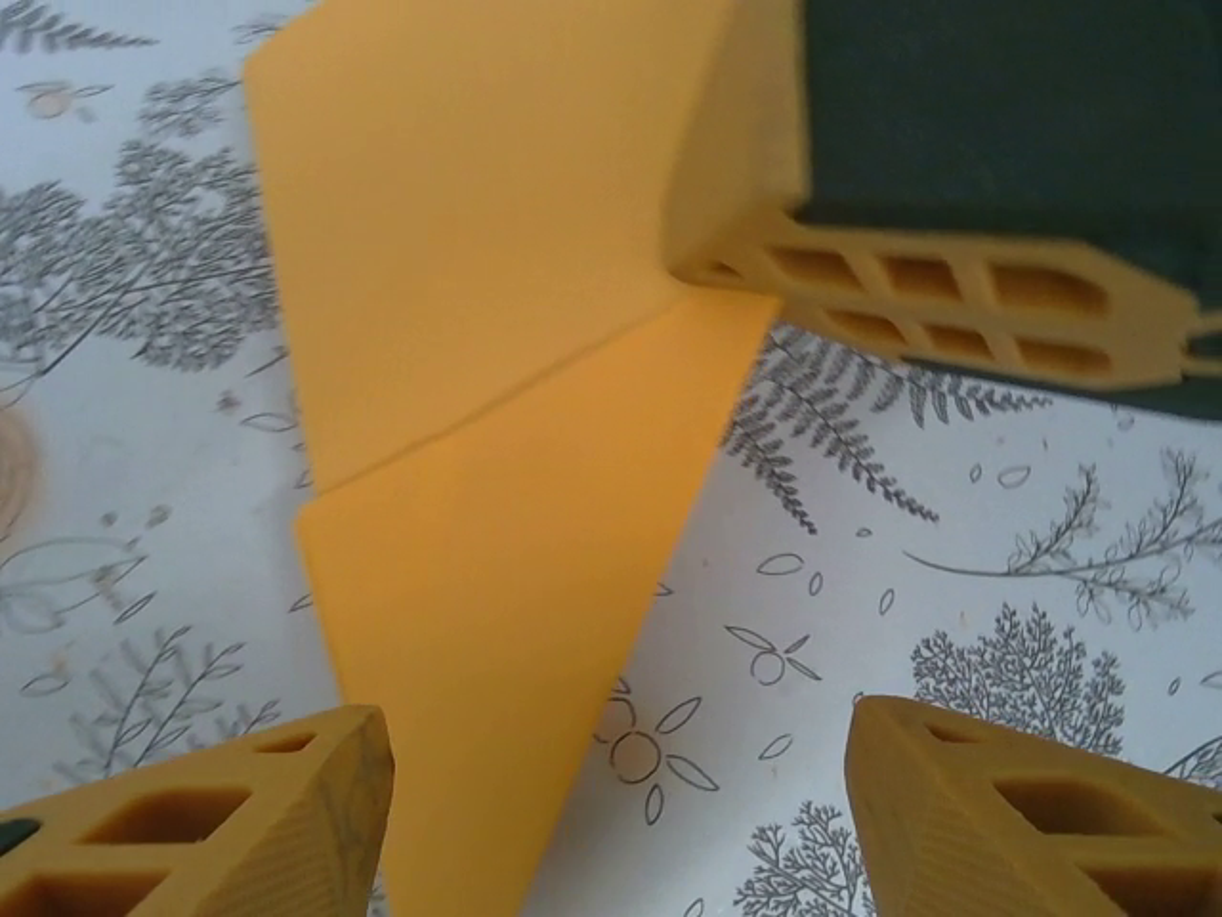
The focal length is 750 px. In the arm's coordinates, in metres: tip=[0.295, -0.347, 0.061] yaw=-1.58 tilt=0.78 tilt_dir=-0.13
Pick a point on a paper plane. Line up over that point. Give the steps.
Paper plane: pixel (499, 383)
Where the gripper would land: (604, 736)
Error right in the image ≈ -0.016 m
Error up in the image ≈ 0.054 m
Image right, in the arm's axes = (cos(yaw), sin(yaw)) = (cos(-1.58), sin(-1.58)) = (-0.009, -1.000)
Image up, in the arm's axes = (-sin(yaw), cos(yaw)) = (1.000, -0.009)
Move = error right × image right + error up × image up = -0.016 × (-0.009, -1.000) + 0.054 × (1.000, -0.009) = (0.054, 0.016) m
Goal = tip + move = (0.295, -0.347) + (0.054, 0.016) = (0.349, -0.331) m
Distance to move = √(0.054² + 0.016²) = 0.056 m
Lined up to begin with (within 0.02 m)? 0.056 ≥ 0.02, so no
